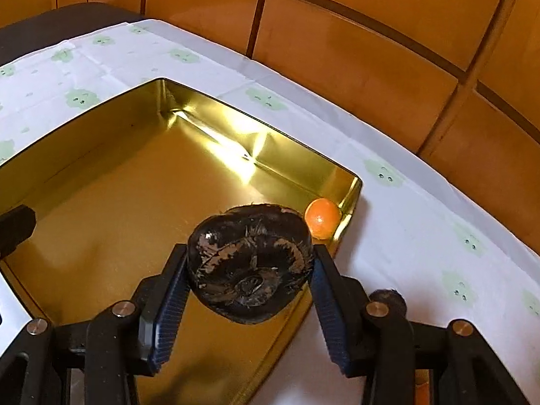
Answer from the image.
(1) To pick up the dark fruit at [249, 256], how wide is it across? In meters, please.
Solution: It's about 0.045 m across.
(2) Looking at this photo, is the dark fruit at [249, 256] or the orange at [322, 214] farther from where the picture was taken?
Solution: Probably the orange.
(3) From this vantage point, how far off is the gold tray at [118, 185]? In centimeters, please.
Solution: It's about 29.1 cm away.
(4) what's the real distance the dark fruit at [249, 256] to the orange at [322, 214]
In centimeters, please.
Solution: Straight line: 19.7 cm.
